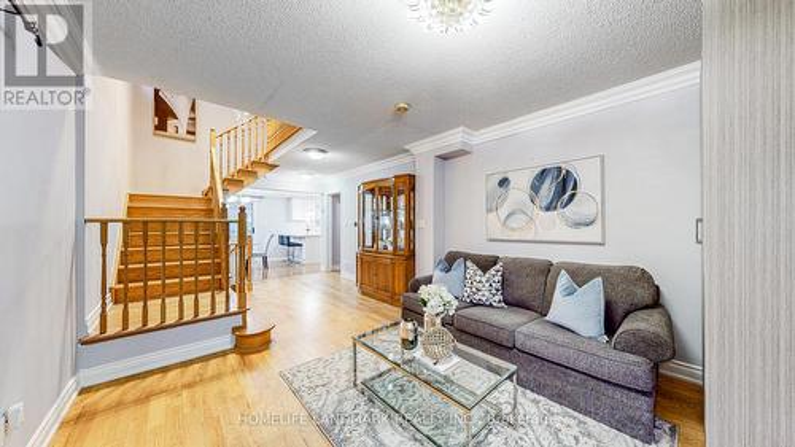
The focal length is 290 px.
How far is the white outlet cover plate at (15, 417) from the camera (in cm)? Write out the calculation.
Edge pixels: (14, 403), (14, 429)
Real span ≈ 11.6 cm
Span in pixels = 429 - 403 = 26 px
Depth = focal length * real span / span in pixels = 290 * 11.6 / 26 = 129.4 cm
